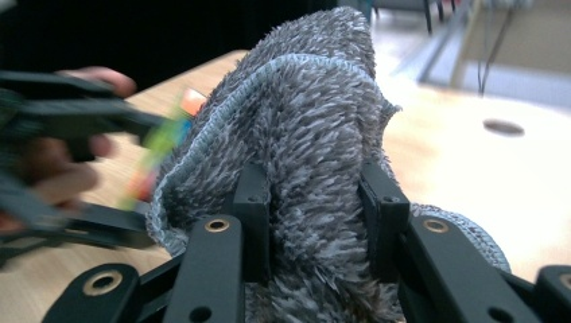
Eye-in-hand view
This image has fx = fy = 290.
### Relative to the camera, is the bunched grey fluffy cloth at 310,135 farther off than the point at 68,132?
no

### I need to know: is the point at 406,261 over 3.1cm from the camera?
yes

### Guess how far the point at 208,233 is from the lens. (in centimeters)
I'd say 6.8cm.

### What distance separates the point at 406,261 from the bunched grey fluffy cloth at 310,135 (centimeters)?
4.2cm

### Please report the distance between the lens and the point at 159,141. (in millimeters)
That's 190mm.

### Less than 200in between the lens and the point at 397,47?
yes

